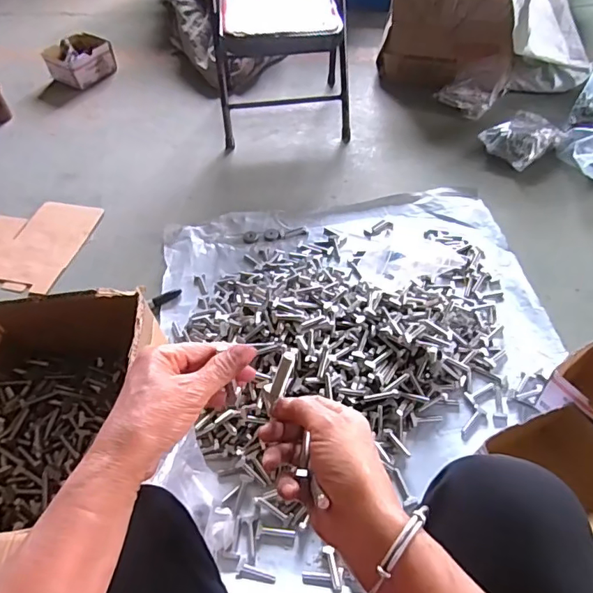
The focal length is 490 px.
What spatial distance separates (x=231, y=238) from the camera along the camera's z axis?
106.1cm

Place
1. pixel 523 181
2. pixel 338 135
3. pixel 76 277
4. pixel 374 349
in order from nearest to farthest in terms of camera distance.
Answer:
pixel 374 349 → pixel 76 277 → pixel 523 181 → pixel 338 135

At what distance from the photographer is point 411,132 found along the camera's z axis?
131.7cm

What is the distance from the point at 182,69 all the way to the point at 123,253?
2.728 ft

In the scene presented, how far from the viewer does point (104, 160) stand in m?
1.263

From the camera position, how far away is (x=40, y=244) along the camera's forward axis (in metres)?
1.094

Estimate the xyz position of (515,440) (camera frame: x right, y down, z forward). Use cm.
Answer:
(34.5, 22.7, 75.4)

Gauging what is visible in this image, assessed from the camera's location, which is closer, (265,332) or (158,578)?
(158,578)

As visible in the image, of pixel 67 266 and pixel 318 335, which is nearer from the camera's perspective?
pixel 318 335

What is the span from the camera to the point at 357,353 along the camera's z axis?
31.21 inches

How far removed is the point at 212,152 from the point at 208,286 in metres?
0.497

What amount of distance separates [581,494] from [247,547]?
47.4cm

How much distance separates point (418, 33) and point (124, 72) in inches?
36.55

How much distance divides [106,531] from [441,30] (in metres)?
1.418

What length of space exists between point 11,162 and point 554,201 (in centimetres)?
134.5

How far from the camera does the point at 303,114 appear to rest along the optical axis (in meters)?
1.370

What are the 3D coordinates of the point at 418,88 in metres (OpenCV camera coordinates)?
(0.355, -0.605, 1.404)

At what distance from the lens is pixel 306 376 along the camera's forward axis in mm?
762

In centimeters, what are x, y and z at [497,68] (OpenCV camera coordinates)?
(54.3, -61.6, 129.5)

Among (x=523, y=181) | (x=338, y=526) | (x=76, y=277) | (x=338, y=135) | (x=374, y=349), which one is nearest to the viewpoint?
(x=338, y=526)

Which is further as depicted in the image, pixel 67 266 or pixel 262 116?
pixel 262 116

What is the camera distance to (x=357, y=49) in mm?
1580

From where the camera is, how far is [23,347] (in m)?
0.812
